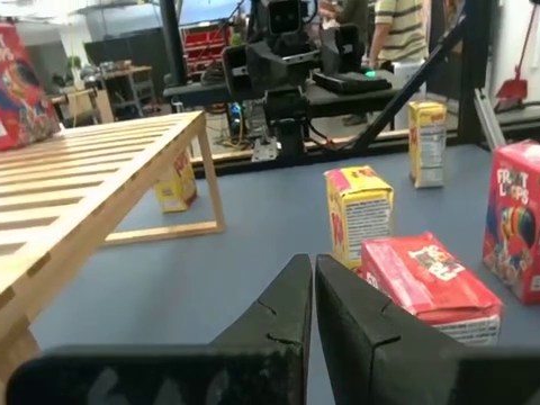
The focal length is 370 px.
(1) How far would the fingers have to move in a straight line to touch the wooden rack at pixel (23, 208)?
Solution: 184 mm
